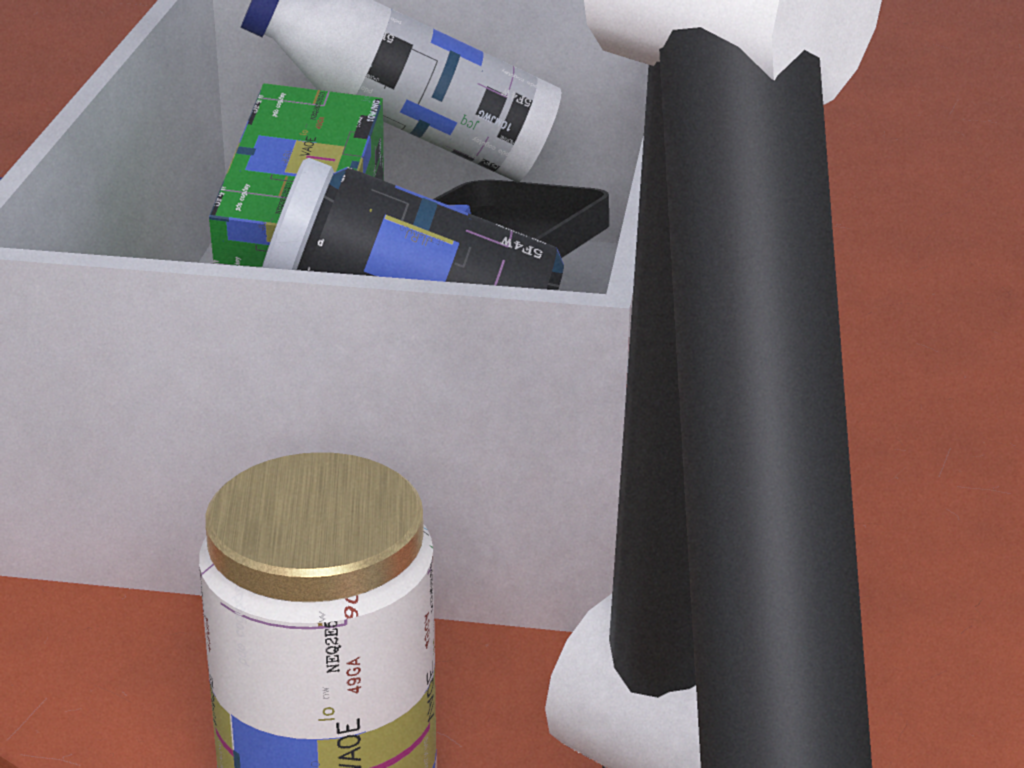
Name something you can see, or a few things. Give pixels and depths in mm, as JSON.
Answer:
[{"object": "bottle", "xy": [416, 78], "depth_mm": 1088}]

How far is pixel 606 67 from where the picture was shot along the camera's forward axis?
118.8cm

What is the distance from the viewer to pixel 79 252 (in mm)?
1009

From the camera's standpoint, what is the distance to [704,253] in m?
0.55

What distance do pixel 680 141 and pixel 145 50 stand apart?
0.59 meters

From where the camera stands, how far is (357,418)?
0.87 m

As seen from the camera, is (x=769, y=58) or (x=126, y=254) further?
(x=126, y=254)

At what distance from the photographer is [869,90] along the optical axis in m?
1.47

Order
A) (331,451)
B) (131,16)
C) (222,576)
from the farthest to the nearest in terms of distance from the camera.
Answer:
(131,16), (331,451), (222,576)

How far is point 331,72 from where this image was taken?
1.08 m

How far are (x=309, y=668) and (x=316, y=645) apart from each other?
11 millimetres

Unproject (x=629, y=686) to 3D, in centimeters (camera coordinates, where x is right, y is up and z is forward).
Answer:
(4.0, -10.4, 68.6)

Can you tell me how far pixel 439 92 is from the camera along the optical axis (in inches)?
42.96

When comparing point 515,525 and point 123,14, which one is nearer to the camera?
point 515,525

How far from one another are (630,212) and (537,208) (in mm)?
235

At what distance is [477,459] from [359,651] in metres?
0.16

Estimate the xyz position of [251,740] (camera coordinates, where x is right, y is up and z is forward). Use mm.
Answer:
(-99, -136, 764)

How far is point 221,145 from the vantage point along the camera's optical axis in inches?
49.15
